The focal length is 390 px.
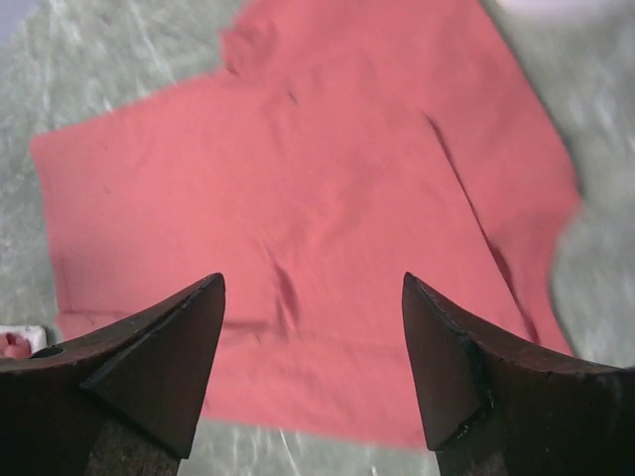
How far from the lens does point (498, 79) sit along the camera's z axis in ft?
0.901

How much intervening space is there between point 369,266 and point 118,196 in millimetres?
335

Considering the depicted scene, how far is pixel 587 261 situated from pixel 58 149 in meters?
0.619

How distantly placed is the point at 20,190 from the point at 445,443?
0.702 m

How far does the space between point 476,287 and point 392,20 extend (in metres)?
0.218

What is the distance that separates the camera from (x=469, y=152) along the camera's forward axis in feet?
0.949

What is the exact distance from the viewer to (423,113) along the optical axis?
0.301m

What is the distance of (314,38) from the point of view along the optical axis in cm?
33.5

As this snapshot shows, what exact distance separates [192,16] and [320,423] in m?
0.428

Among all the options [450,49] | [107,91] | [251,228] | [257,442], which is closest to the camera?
[450,49]

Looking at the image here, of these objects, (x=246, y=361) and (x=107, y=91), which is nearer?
(x=246, y=361)

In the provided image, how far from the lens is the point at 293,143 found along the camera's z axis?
0.357 m

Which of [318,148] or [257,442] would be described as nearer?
[318,148]

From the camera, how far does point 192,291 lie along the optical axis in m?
0.123

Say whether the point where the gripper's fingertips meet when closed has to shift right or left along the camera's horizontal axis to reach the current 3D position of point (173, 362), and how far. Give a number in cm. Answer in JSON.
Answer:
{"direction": "left", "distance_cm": 3.4}

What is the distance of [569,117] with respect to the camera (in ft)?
0.847

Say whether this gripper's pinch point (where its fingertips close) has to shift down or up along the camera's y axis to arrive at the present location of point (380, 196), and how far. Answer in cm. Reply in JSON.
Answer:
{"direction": "up", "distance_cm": 5.1}

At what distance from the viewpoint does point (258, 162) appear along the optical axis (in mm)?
378

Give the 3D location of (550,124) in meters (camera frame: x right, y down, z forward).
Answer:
(0.153, -0.076, 0.263)

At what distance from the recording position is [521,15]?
0.264m

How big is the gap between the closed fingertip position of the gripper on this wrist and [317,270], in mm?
212

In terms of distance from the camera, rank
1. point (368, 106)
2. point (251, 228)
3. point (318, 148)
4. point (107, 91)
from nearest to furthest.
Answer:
point (368, 106), point (318, 148), point (251, 228), point (107, 91)

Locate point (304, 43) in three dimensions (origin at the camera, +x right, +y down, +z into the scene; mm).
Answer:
(-19, -169, 341)

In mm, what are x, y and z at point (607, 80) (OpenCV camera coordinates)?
(180, -99, 246)

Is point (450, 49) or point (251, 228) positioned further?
point (251, 228)

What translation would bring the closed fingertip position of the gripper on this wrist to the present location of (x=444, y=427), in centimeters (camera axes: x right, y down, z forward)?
(3.4, 2.9, -5.4)

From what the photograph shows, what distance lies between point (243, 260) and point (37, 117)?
39.8cm
